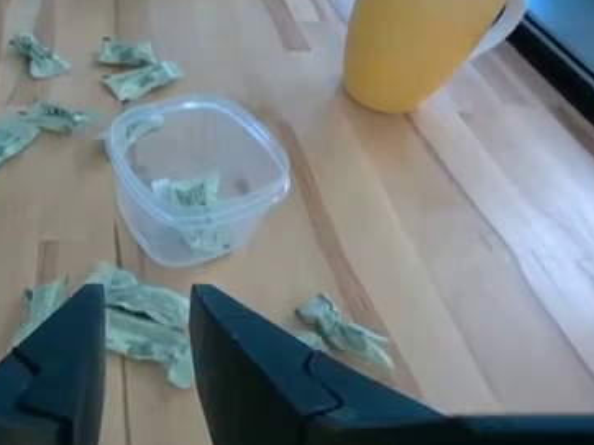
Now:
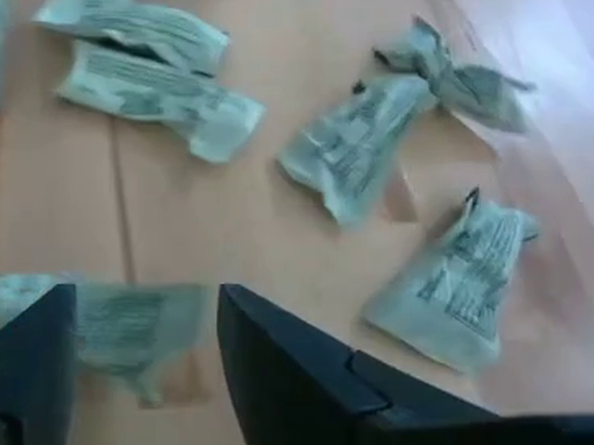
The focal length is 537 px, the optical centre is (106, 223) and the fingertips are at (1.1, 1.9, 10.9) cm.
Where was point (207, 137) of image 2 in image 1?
[178, 370]
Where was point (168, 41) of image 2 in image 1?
[157, 309]
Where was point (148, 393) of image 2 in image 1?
out of view
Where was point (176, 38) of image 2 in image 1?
[162, 308]
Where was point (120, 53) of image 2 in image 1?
[129, 315]
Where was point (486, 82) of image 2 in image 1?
[357, 338]
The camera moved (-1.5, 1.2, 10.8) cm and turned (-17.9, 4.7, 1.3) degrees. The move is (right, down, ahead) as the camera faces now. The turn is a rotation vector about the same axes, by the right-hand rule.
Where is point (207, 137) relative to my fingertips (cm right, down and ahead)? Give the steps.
Match in image 1: (178, 370)
Lens distortion: small
Without the rotation = (178, 370) rotated by (17.9, -4.7, -1.3) degrees = (133, 197)
Disparity in x = 133 − 207 = -74 px
Pixels from centre = 133 − 106 = 27 px
Depth = (focal length × move right − pixels from centre × move ahead) / disparity = (537 × (-1.5) − 27 × 10.8) / (-74) = (-805.5 − 291.6) / (-74) = -1097.1 / (-74) = 14.8 cm
Right of the camera = (x − centre x) × depth / focal length = (207 − 106) × 14.8 / 537 = 2.8 cm
Down from the camera = (y − centre y) × depth / focal length = (137 − 223) × 14.8 / 537 = -2.4 cm
Offset = (right, down, depth) − fingertips = (2.8, -2.4, 14.8) − (1.1, 1.9, 10.9) = (1.7, -4.3, 3.9) cm
If I closed now, would that point be between the fingertips? no
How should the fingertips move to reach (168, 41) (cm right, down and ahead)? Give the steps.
Match in image 1: (157, 309)
Lens distortion: small
Without the rotation = (157, 309) rotated by (17.9, -4.7, -1.3) degrees = (112, 139)
Disparity in y = 139 − 41 = 98 px
Pixels from centre = 139 − 223 = -84 px
Depth = (focal length × move down − pixels from centre × move ahead) / disparity = (537 × 1.2 − (-84) × 10.8) / 98 = (644.4 − (-907.2)) / 98 = 1551.6 / 98 = 15.8 cm
Right of the camera = (x − centre x) × depth / focal length = (168 − 106) × 15.8 / 537 = 1.8 cm
Down from the camera = (y − centre y) × depth / focal length = (41 − 223) × 15.8 / 537 = -5.4 cm
Offset = (right, down, depth) − fingertips = (1.8, -5.4, 15.8) − (1.1, 1.9, 10.9) = (0.7, -7.3, 4.9) cm
If I closed now, would that point be between the fingertips? no
